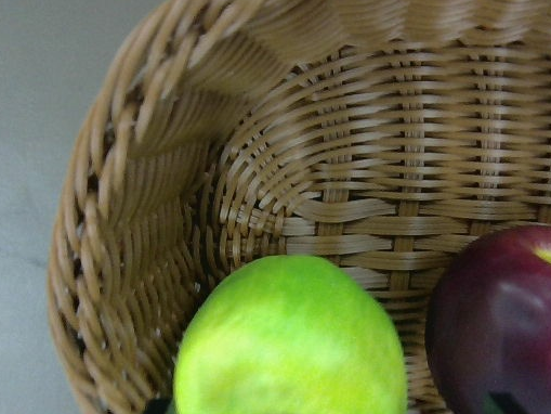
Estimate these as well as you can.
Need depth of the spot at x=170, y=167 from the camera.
7.1 inches
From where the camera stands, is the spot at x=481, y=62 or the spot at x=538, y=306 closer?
the spot at x=538, y=306
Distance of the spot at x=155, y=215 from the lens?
7.2 inches
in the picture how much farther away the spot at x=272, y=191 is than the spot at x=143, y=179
1.9 inches
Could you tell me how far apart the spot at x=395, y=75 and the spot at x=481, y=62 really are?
1.4 inches
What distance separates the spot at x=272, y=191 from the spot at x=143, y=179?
2.5 inches
